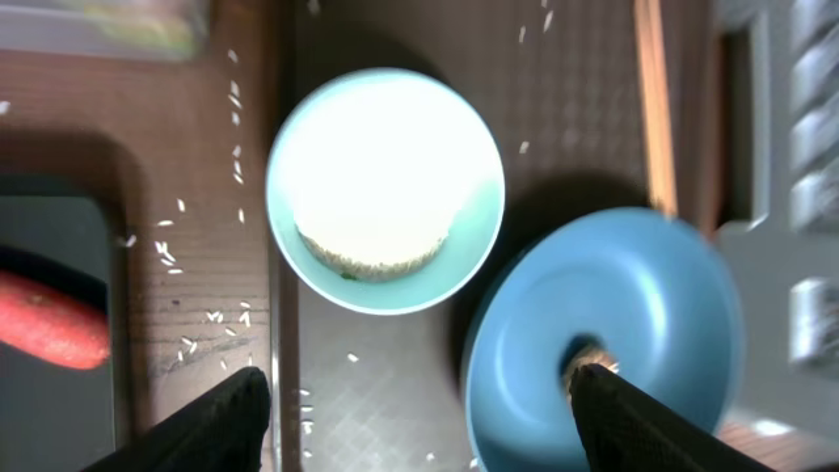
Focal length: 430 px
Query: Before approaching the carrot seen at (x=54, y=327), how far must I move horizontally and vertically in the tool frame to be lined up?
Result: Left by 16.6 centimetres, then down by 4.9 centimetres
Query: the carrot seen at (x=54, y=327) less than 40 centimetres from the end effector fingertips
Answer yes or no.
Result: Yes
